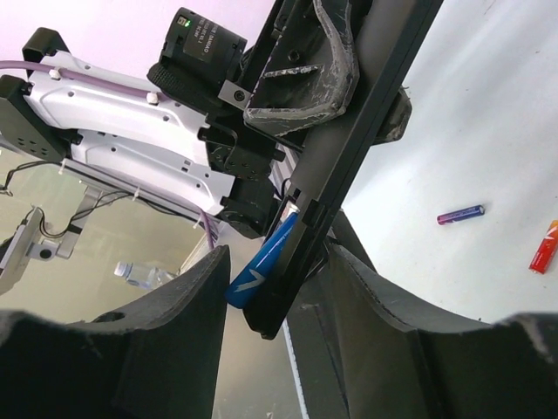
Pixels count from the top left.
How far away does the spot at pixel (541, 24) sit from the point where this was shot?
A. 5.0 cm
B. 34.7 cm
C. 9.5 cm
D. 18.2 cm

B

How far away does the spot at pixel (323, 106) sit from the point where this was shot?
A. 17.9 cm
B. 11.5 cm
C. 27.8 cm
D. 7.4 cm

B

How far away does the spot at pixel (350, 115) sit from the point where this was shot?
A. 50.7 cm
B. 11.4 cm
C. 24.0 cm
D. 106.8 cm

B

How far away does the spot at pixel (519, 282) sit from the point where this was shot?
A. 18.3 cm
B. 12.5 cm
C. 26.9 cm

C

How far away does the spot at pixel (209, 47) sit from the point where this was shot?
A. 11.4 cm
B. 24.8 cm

B

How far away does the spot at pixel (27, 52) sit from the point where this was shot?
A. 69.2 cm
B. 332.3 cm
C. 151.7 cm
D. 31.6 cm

D

